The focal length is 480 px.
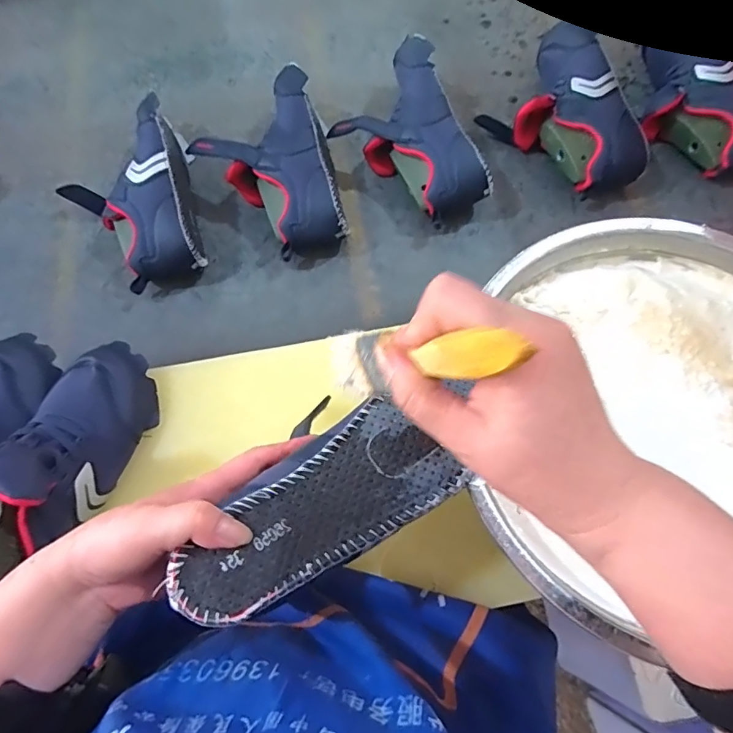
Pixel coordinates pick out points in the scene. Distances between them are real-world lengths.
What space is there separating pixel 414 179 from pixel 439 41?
30.6cm

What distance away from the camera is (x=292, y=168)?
0.542m

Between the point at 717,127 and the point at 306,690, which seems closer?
the point at 306,690

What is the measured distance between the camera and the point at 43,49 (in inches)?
28.54

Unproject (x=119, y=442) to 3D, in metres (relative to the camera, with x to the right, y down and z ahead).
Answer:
(-0.218, 0.067, 0.425)

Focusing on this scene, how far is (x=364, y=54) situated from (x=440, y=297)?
667mm

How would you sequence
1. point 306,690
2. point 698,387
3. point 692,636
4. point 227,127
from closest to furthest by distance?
point 692,636 → point 306,690 → point 698,387 → point 227,127

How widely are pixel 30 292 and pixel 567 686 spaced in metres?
1.198

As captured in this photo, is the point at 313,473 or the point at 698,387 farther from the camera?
the point at 698,387

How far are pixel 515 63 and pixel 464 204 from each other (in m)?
0.306

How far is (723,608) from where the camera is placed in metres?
0.181

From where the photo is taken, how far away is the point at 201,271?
568 mm

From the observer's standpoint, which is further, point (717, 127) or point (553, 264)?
point (717, 127)

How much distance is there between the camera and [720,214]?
59.9 cm

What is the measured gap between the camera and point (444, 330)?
8.14 inches

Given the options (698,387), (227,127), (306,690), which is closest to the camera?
(306,690)

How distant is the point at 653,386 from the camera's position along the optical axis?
1.336 feet

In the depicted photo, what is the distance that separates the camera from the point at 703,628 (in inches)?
7.25

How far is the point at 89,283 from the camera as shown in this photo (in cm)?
57.2

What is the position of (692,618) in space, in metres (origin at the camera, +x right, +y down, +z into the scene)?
(0.126, 0.097, 0.186)

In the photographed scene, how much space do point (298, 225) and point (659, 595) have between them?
0.467m

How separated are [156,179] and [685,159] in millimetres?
669

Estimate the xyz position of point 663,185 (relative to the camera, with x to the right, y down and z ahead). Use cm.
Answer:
(38.6, -23.5, 62.6)
